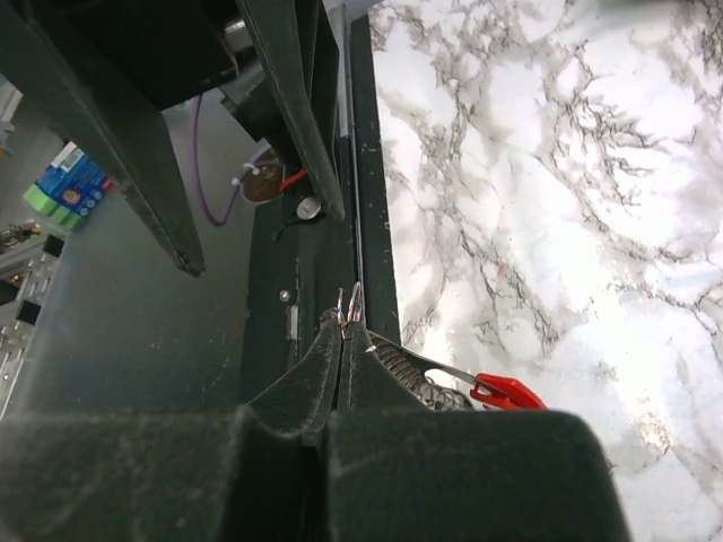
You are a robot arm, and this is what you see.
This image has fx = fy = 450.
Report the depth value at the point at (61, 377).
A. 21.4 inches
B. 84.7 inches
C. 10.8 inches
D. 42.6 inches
A

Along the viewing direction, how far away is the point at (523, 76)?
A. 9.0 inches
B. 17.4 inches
B

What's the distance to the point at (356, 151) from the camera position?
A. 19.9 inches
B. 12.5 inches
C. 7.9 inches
A

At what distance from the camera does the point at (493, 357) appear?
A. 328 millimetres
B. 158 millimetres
A

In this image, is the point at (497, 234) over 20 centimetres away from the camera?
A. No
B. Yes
B

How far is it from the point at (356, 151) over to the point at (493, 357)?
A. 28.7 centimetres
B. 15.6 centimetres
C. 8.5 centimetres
A

